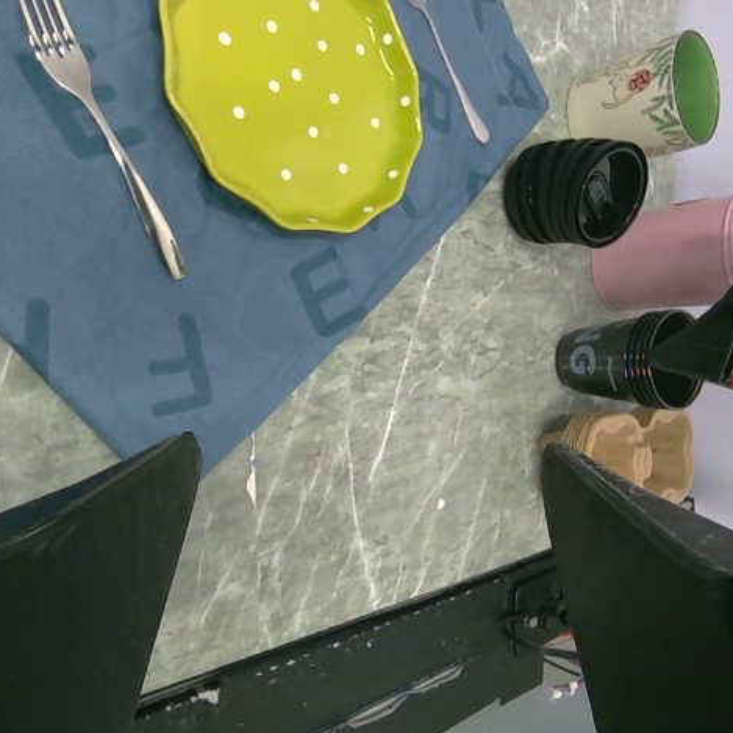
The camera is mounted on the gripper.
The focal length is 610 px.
**Trimming the image upward from its lower edge, which of the floral cup at (644, 91) or the pink tumbler at (677, 258) is the last to be trimmed off?**
the floral cup

**Should someone behind the camera, looking the same way, grab the brown pulp carrier at (630, 443) with their right or left hand to avoid reaching across their body?**
right

